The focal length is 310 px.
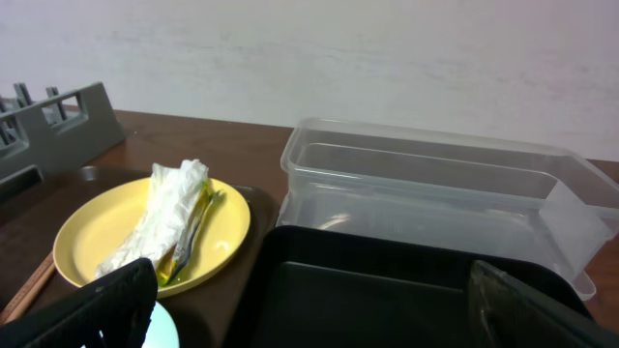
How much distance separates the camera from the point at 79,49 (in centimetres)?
59.6

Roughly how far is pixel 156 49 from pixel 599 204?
68.0 cm

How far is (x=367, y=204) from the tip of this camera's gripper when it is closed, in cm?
21.4

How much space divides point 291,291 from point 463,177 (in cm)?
26.1

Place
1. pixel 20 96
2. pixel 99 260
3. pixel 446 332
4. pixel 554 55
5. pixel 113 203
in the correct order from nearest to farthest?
pixel 446 332, pixel 99 260, pixel 113 203, pixel 20 96, pixel 554 55

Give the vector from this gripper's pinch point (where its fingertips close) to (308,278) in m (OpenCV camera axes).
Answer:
(0.002, 0.068, 0.210)

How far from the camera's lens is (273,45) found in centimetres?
55.6

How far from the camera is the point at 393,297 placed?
292mm

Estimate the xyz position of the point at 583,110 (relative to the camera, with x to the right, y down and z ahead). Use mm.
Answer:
(493, -110, 554)

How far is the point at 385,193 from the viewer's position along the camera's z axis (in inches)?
11.22

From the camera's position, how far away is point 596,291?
303mm

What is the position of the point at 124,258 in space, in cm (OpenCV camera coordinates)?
(-16.8, 7.9, 28.7)

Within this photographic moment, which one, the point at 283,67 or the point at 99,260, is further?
the point at 283,67

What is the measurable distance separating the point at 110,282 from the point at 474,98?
2.040 feet

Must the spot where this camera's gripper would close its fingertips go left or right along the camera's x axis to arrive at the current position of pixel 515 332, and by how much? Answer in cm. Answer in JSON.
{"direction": "right", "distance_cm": 5.0}

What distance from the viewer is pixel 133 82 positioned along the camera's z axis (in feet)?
2.027

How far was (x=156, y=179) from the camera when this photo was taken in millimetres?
374

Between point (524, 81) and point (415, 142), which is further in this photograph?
point (524, 81)

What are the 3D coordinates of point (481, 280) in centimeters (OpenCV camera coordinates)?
(4.9, 3.1, 8.8)

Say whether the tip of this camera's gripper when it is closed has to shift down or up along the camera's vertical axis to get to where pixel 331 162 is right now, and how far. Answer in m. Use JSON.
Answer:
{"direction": "up", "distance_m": 0.048}

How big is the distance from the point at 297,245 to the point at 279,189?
133mm

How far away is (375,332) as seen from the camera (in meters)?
0.261

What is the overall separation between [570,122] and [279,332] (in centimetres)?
63.1

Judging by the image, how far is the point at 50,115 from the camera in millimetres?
413

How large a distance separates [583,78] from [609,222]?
1.291 feet

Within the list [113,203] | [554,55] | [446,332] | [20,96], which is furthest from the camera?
[554,55]

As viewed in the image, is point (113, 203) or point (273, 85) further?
point (273, 85)
